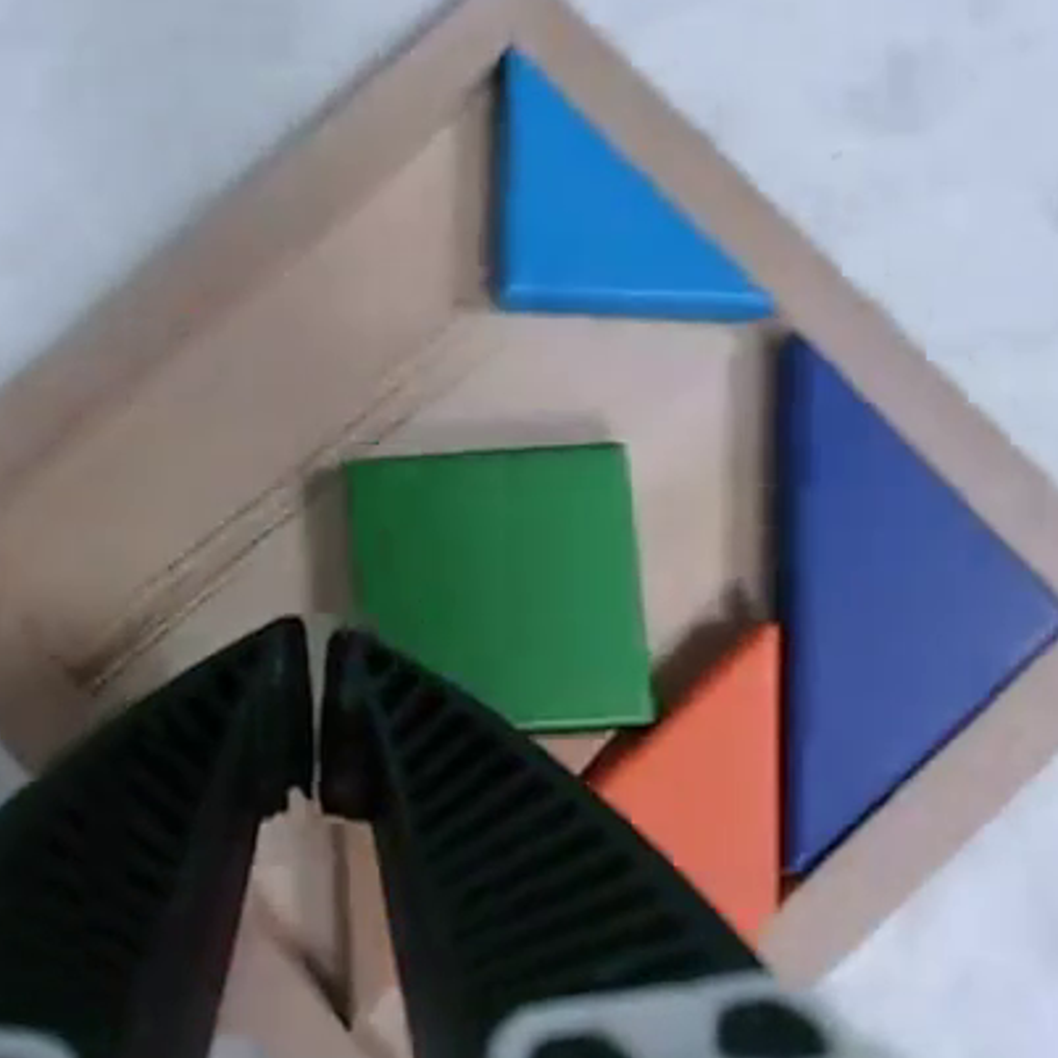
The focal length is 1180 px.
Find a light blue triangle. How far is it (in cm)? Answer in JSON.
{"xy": [593, 198], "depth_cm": 16.7}
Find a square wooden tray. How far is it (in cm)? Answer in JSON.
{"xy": [143, 343], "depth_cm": 17.2}
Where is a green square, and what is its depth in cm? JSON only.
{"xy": [493, 575], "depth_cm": 15.7}
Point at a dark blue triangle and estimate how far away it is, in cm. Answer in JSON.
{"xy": [880, 598], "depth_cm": 15.6}
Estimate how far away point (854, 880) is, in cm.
15.2
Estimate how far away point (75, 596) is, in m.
0.166
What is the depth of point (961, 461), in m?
0.159
